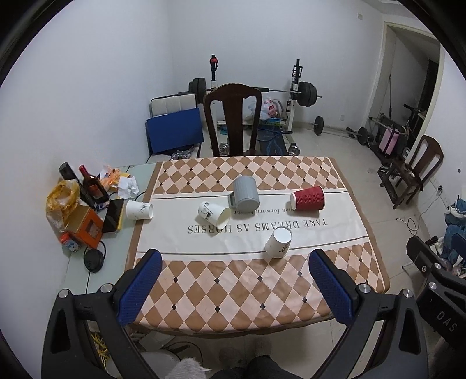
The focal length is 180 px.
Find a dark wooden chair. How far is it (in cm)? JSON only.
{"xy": [233, 116], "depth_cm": 111.2}
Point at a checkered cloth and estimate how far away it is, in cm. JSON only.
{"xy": [344, 233], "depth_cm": 51.7}
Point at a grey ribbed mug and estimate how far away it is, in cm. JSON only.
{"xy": [246, 193], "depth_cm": 54.1}
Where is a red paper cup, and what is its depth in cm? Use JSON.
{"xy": [307, 198], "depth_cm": 54.0}
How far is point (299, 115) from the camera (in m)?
2.275
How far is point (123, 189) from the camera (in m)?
0.637
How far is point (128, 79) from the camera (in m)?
0.764
